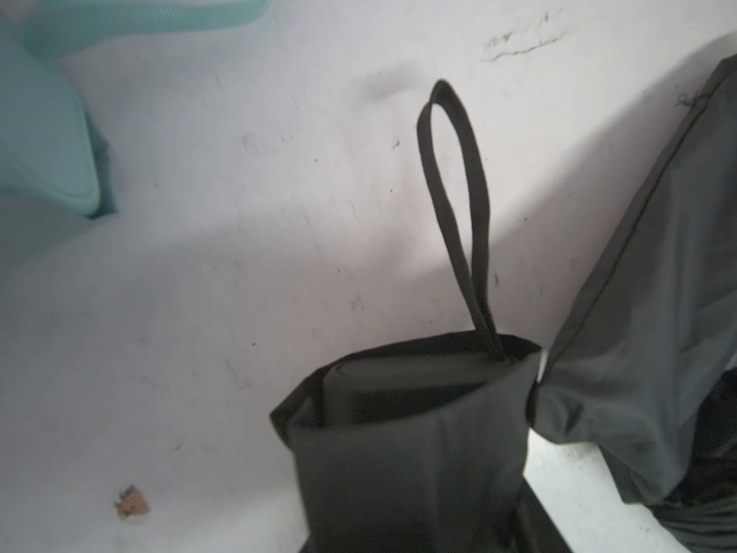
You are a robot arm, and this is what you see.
- the spot at (598, 533) observed depth: 5 in.
- the spot at (117, 421) observed depth: 5 in.
- the spot at (504, 145) observed depth: 4 in.
- the spot at (122, 367) observed depth: 5 in.
